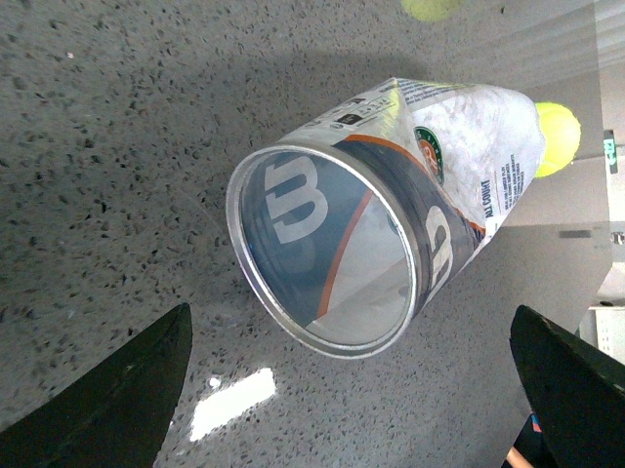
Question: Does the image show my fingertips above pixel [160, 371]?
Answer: Yes.

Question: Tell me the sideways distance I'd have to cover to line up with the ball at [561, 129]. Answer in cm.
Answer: The lateral move that lines the hand up with the ball at [561, 129] is 20.3 cm right.

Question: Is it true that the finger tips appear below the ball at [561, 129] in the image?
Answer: Yes.

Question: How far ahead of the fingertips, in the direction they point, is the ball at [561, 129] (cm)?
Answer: The ball at [561, 129] lies ahead of the gripper tips, along the gripper axis, by 25.3 cm.

